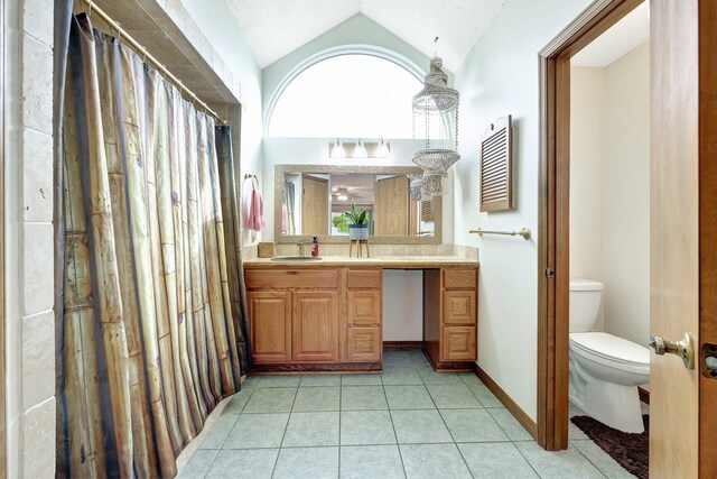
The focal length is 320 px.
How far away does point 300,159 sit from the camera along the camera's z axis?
120 inches

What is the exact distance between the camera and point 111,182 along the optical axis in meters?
1.18

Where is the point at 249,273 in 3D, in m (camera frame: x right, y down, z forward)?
(-0.81, 0.25, 2.39)

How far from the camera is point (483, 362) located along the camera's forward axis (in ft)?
7.80

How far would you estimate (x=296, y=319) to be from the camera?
2420 millimetres

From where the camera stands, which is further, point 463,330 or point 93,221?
point 463,330

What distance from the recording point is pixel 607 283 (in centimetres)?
245

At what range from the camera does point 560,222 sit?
161cm

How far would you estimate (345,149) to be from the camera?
307 centimetres

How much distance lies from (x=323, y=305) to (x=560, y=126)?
185 centimetres

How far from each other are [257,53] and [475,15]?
172 centimetres

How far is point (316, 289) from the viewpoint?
2428mm

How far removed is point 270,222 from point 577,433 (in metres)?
2.70

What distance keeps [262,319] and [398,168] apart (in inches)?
71.1

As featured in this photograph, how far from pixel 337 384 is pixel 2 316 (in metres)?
1.94

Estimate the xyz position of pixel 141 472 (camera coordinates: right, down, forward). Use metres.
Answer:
(-0.80, 0.86, 1.19)

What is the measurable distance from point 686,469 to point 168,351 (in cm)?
173

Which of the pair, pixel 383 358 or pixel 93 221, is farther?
pixel 383 358

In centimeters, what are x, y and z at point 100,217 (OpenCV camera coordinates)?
(-86, -7, 107)

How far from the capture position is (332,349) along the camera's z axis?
8.00ft

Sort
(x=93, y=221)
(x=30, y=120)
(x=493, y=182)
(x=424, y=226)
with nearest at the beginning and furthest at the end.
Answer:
(x=30, y=120) < (x=93, y=221) < (x=493, y=182) < (x=424, y=226)

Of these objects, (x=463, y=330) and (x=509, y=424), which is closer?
(x=509, y=424)

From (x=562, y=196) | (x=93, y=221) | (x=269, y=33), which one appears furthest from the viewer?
(x=269, y=33)
